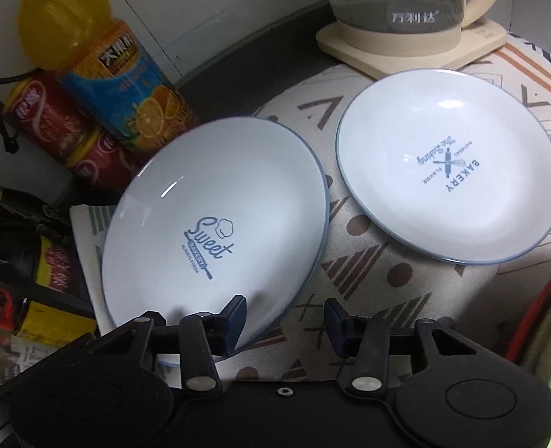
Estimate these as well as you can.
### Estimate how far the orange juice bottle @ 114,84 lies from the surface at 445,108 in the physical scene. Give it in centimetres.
26.7 cm

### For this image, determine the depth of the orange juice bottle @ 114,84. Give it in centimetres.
17.8 cm

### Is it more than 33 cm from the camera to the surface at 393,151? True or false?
false

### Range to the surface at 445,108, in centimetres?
18.6 cm

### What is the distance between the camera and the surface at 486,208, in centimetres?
15.4 cm

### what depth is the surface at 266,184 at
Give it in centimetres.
20.6 cm

